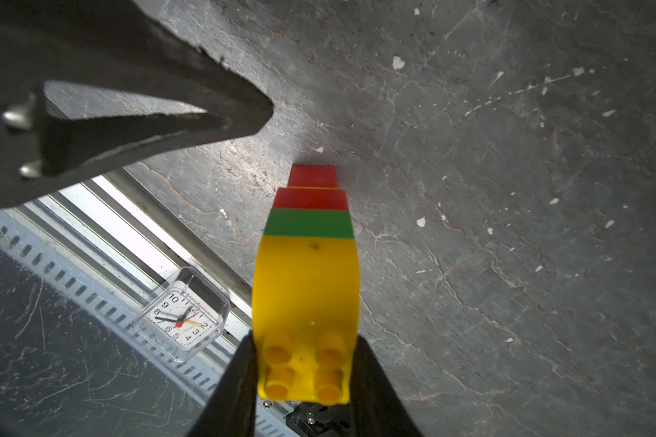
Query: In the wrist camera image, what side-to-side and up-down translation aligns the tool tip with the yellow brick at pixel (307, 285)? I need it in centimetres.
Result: Left: 0.1 cm / up: 2.2 cm.
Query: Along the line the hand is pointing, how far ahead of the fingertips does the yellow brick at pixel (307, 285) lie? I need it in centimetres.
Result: Approx. 0.5 cm.
